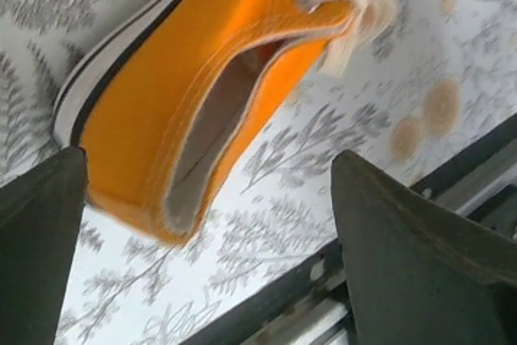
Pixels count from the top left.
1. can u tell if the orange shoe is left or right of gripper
Aligning the TCP with the orange shoe requires a shift to the left.
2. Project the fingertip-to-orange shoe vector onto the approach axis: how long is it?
The gripper's remaining advance to be level with the orange shoe is 1.2 inches.
